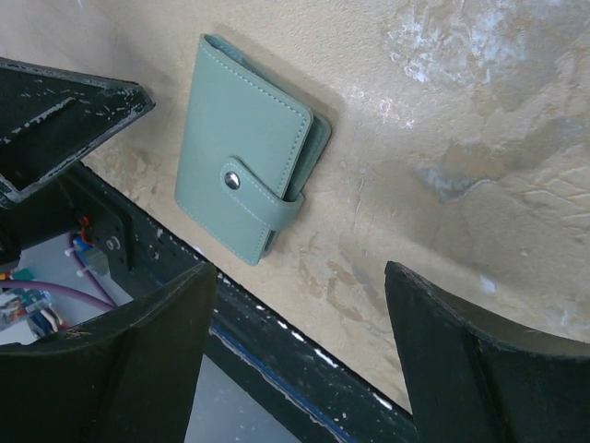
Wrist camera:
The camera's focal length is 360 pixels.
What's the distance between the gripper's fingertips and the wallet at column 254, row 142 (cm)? 6.5
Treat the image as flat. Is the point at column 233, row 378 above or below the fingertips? below
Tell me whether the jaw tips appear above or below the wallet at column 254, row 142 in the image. below
